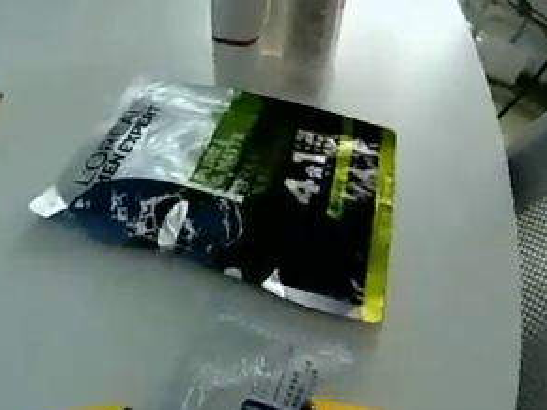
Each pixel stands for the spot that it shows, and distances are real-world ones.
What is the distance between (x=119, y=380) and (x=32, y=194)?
105 mm

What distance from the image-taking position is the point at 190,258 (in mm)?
158

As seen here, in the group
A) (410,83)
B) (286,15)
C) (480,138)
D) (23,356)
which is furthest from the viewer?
(410,83)

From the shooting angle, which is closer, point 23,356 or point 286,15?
point 23,356

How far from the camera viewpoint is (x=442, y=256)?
178 mm

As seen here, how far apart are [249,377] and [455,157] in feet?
0.584

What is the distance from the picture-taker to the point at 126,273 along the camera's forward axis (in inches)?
5.95

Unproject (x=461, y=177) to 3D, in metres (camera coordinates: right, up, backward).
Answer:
(0.111, 0.017, -0.216)

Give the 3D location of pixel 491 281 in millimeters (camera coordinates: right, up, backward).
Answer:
(109, -35, -173)

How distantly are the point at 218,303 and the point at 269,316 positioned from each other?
0.066 ft

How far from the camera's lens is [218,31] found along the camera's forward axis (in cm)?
21.0

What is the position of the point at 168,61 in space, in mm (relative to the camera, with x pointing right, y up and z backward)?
(-69, 100, -254)

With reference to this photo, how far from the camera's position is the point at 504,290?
0.170 metres

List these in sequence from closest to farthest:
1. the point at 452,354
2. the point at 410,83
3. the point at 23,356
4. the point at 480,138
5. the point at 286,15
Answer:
1. the point at 23,356
2. the point at 452,354
3. the point at 286,15
4. the point at 480,138
5. the point at 410,83

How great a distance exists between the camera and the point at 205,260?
0.515ft

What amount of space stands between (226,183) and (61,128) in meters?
0.106

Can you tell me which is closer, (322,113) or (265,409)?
(265,409)

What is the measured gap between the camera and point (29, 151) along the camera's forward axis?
0.619ft

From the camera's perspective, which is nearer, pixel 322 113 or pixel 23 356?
pixel 23 356

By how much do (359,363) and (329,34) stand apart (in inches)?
6.85

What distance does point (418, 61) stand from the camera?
0.990ft

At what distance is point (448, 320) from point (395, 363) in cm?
3.4

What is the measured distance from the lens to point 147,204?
0.560 feet
